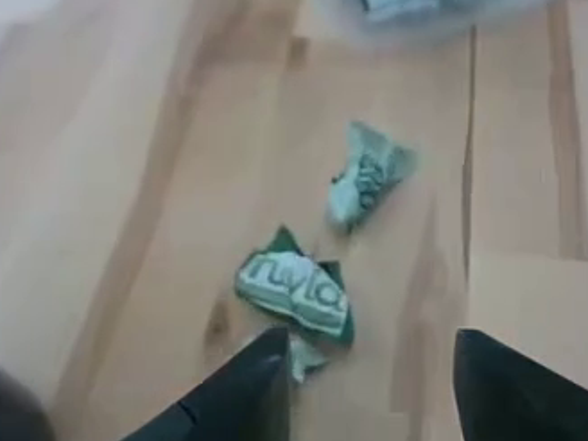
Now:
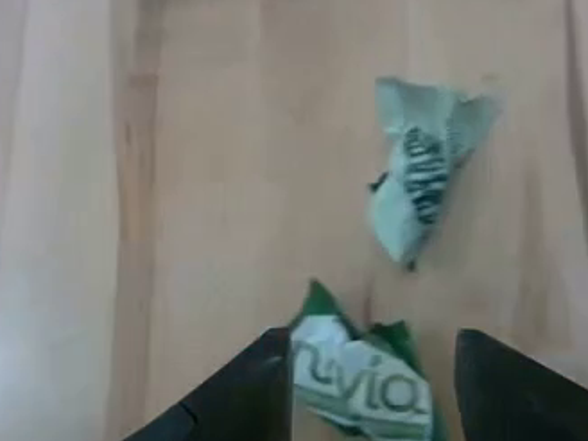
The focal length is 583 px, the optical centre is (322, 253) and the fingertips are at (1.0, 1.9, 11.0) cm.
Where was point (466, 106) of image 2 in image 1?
[401, 153]
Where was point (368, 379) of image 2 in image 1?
[309, 281]
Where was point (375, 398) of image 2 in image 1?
[311, 293]
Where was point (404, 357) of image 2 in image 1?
[334, 280]
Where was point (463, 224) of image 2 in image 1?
[385, 221]
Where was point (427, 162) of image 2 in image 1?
[372, 173]
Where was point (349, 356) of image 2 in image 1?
[298, 266]
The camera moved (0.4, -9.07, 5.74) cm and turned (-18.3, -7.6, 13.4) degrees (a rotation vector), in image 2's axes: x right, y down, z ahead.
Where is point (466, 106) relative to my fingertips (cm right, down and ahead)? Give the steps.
Same point in image 1: (401, 153)
Lens distortion: small
With the camera's turn undone = (401, 153) rotated by (18.3, 7.6, -13.4) degrees = (443, -91)
Shift in y = -91 - 106 = -197 px
Pixels from centre = -91 - 253 = -344 px
Depth = (focal length * move down - pixels from centre * move ahead) / shift = (583 * (-9.07) - (-344) * 5.74) / (-197) = (-5287.81 - (-1974.56)) / (-197) = -3313.25 / (-197) = 16.8 cm
Right of the camera = (x - centre x) * depth / focal length = (466 - 322) * 16.8 / 583 = 4.1 cm
Down from the camera = (y - centre y) * depth / focal length = (106 - 253) * 16.8 / 583 = -4.2 cm
Offset = (right, down, depth) - fingertips = (4.1, -4.2, 16.8) - (1.0, 1.9, 11.0) = (3.1, -6.1, 5.8) cm
If I closed now, would that point be between the fingertips? no
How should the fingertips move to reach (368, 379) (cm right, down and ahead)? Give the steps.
Same point in image 1: (309, 281)
Lens distortion: small
With the camera's turn undone = (309, 281) rotated by (18.3, 7.6, -13.4) degrees = (372, 85)
Shift in y = 85 - 379 = -294 px
Pixels from centre = 85 - 253 = -168 px
Depth = (focal length * move down - pixels from centre * move ahead) / shift = (583 * (-9.07) - (-168) * 5.74) / (-294) = (-5287.81 - (-964.32)) / (-294) = -4323.49 / (-294) = 14.7 cm
Right of the camera = (x - centre x) * depth / focal length = (368 - 322) * 14.7 / 583 = 1.2 cm
Down from the camera = (y - centre y) * depth / focal length = (379 - 253) * 14.7 / 583 = 3.2 cm
Offset = (right, down, depth) - fingertips = (1.2, 3.2, 14.7) - (1.0, 1.9, 11.0) = (0.2, 1.3, 3.7) cm
If I closed now, would that point be between the fingertips? no
